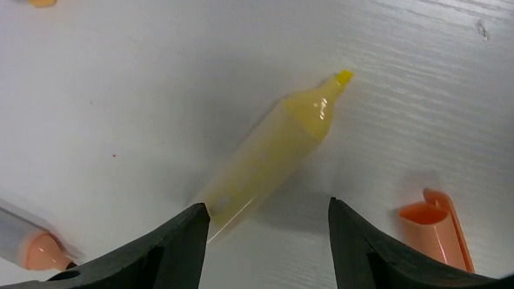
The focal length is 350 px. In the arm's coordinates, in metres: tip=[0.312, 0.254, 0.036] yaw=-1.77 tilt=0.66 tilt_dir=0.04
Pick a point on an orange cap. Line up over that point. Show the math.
Orange cap: at (43, 255)
Spot straight below the gripper: (273, 200)
Gap right in the picture ≈ -0.125 m
Gap up in the picture ≈ -0.034 m
Picture right, in the arm's axes = (cos(yaw), sin(yaw)) = (cos(-1.77), sin(-1.77)) = (-0.198, -0.980)
Picture up, in the arm's axes = (-sin(yaw), cos(yaw)) = (0.980, -0.198)
Move = gap right * picture right + gap up * picture up = -0.125 * (-0.198, -0.980) + (-0.034) * (0.980, -0.198) = (-0.009, 0.129) m
Target = tip + move = (0.312, 0.254) + (-0.009, 0.129) = (0.303, 0.383) m
Distance to move = sqrt((-0.009)^2 + 0.129^2) = 0.129 m
Lined up before the move (within 0.02 m)? 0.129 >= 0.02, so no
